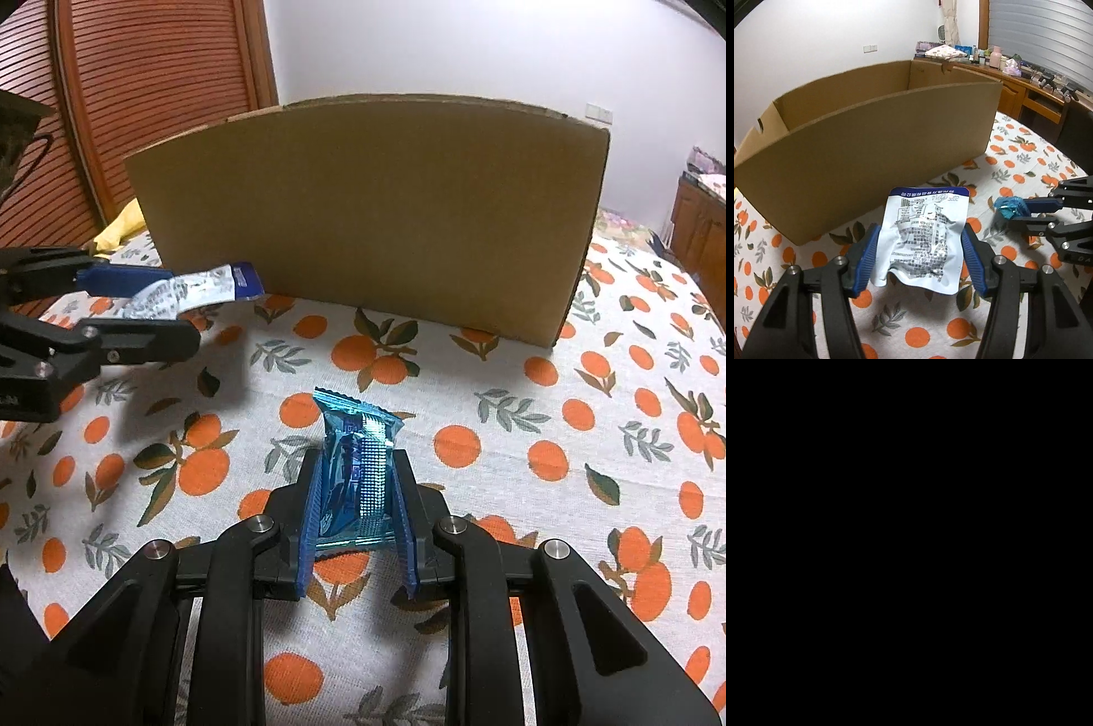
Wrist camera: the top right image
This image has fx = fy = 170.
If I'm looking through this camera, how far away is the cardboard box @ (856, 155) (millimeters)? 133 millimeters
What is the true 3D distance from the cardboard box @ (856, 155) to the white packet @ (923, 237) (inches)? 3.3 inches
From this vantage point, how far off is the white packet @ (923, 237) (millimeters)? 104 millimeters
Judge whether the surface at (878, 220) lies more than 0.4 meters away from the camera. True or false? false
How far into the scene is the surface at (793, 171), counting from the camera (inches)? 4.2 inches
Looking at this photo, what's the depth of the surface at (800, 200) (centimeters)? 12.6 centimeters
